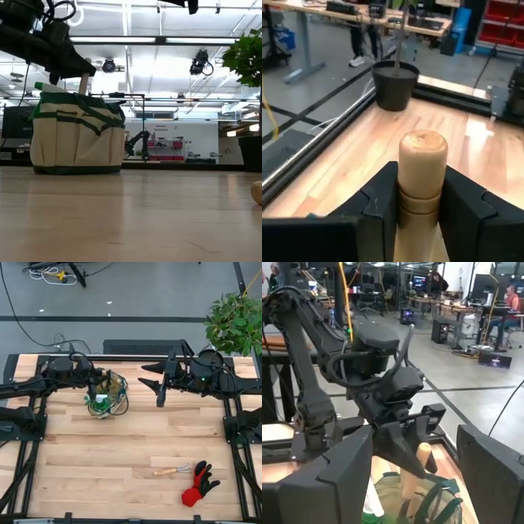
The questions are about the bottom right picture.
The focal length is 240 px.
In the gripper's forward direction, the gap from the tips to the bag at column 414, row 498 measures 9 inches.
Pointing the TCP at the bag at column 414, row 498 means moving it in the image down.
